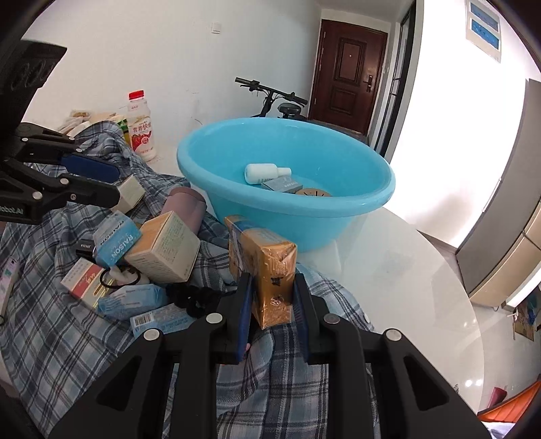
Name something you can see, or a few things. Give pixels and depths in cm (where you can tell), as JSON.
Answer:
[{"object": "pink cylinder", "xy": [184, 209], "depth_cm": 26.5}, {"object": "pale blue RAISON box", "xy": [116, 241], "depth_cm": 18.2}, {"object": "red cap", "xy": [136, 95], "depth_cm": 34.9}, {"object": "light blue basin", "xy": [270, 216]}, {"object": "white table", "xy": [405, 286], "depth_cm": 25.1}, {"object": "blue plaid cloth", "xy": [304, 388], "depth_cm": 14.2}]

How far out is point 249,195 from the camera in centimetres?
16.6

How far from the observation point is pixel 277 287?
0.107m

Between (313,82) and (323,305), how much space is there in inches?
164.61

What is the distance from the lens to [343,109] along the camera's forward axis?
3.302m

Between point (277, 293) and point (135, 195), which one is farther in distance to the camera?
point (135, 195)

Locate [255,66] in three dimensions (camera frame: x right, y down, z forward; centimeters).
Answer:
(-12.8, -141.2, 144.6)

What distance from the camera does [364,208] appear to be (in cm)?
17.7

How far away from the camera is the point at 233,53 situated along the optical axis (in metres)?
1.119

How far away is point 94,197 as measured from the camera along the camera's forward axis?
0.111 m

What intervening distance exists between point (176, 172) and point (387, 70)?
3.399 metres

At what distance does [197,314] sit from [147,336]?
5.04 inches

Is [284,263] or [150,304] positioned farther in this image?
[150,304]

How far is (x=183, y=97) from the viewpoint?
966 millimetres

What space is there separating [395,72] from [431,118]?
176.6 cm

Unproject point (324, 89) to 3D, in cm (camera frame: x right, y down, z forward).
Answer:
(103.1, -254.3, 318.2)

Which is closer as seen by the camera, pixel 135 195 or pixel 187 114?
pixel 135 195

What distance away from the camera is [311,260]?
0.896 ft
